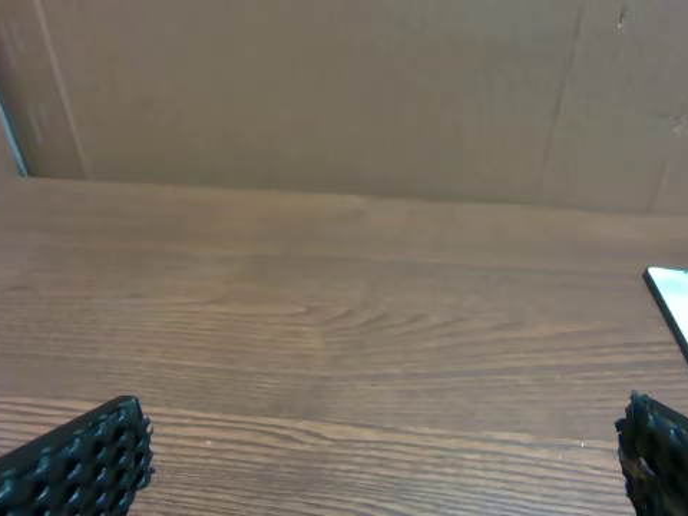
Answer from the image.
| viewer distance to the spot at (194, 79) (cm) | 60.1 |
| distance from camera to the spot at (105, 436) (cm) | 8.5 |
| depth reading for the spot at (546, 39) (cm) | 50.7 |
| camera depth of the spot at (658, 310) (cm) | 39.9 |
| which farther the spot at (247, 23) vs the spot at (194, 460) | spot at (247, 23) |
